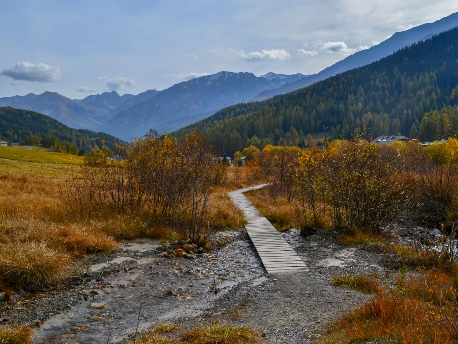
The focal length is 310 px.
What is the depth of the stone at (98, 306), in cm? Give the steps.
Endpoints: (89, 305), (108, 306)
Physical span ≈ 36.7 cm
Apparent span = √((108 - 89)² + (306 - 305)²) = 19 px
Depth = focal length · physical span / apparent span = 310 · 36.7 / 19 = 598.8 cm
